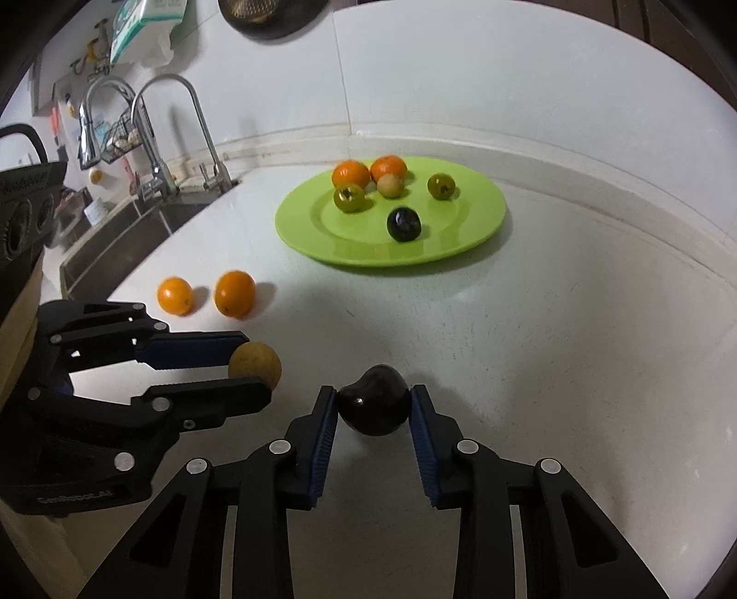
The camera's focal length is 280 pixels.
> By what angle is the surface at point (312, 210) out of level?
about 23 deg
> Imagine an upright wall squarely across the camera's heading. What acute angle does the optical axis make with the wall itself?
about 44 deg
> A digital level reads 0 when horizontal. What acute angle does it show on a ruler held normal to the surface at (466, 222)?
about 72 deg
